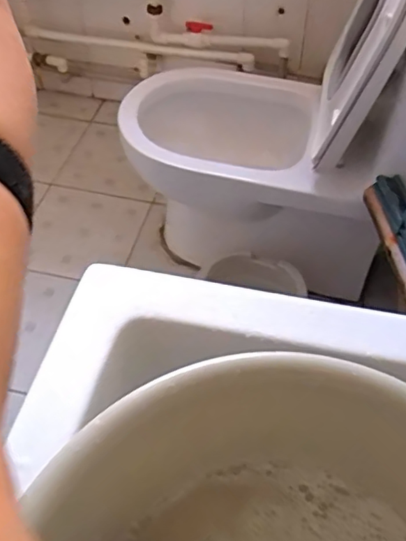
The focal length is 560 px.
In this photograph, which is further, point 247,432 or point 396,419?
point 247,432

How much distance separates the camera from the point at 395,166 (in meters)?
0.979

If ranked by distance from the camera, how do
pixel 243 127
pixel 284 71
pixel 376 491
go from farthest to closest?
pixel 284 71
pixel 243 127
pixel 376 491

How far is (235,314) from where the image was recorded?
1.393 feet

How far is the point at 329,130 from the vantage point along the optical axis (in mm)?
986

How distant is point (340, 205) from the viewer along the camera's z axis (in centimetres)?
101.8

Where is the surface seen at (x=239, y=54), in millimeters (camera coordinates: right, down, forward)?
(108, -640, 1593)

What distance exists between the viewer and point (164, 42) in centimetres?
161.1

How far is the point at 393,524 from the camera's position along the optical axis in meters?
0.404

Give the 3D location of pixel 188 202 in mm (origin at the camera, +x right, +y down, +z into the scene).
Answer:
(-33, -153, 1245)

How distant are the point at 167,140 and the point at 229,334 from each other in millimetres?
869

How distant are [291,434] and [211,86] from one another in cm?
104.4

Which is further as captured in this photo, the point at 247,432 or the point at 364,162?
the point at 364,162

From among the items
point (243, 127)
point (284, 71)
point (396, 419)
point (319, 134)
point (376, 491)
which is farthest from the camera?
point (284, 71)

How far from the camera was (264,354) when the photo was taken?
0.385m

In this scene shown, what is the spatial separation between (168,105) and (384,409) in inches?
40.34

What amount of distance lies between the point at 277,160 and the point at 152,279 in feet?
2.882

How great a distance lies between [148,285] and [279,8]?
1339 millimetres

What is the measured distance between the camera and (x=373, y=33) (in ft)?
2.780

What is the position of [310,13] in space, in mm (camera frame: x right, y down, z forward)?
(299, -712, 1473)

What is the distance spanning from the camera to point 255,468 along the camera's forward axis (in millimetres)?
435

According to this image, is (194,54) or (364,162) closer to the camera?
(364,162)

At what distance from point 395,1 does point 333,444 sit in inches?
27.12
